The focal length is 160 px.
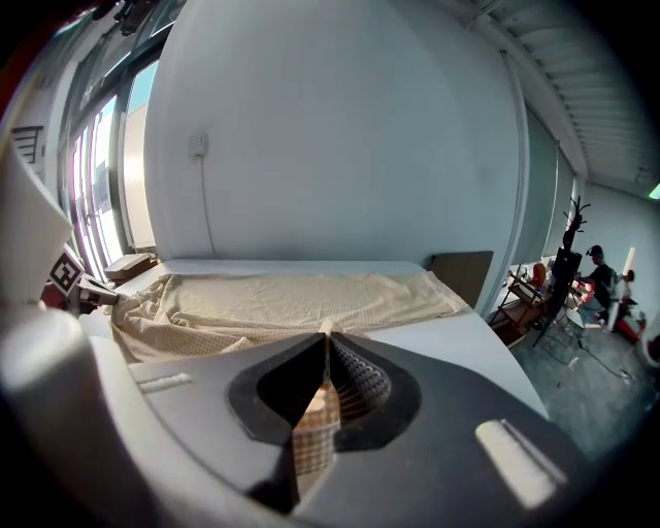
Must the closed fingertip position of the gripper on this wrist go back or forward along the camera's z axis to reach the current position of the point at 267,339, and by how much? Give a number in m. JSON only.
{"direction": "forward", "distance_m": 0.126}

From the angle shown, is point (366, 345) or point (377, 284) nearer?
point (366, 345)

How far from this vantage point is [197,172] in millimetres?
499

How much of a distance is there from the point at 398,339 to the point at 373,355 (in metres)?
0.21

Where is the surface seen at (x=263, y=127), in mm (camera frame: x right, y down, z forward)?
(-259, -512, 468)

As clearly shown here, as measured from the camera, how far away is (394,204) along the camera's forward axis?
2.051ft

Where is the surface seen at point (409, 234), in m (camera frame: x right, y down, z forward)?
(0.373, -0.116, 0.681)

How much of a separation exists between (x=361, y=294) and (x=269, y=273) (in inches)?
11.52

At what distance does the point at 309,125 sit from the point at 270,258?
1.860 ft

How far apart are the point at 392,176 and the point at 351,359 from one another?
68.9cm

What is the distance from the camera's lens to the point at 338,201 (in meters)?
0.60

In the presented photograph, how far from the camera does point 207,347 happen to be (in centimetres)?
19.8

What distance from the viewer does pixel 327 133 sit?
1.640 ft

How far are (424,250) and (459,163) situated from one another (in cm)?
48.6

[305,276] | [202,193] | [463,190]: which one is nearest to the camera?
[305,276]

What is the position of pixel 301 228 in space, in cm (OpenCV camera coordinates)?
(-11.8, -12.7, 62.7)

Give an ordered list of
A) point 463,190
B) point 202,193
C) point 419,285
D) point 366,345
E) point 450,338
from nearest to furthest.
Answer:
point 366,345
point 450,338
point 419,285
point 202,193
point 463,190

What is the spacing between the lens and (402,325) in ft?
0.86

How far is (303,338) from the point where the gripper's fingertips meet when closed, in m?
0.02

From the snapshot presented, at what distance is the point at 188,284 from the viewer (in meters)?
0.39

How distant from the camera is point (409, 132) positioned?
20.06 inches

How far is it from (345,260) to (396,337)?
0.47 metres

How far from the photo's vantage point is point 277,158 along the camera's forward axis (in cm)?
52.0

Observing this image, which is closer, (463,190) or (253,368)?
(253,368)

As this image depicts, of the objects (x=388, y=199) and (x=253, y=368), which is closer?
(x=253, y=368)

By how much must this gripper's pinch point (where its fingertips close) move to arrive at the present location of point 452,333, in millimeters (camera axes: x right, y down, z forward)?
(229, 83, 119)

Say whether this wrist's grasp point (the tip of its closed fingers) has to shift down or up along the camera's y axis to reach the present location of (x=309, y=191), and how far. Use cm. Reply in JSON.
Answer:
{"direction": "up", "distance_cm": 31.9}
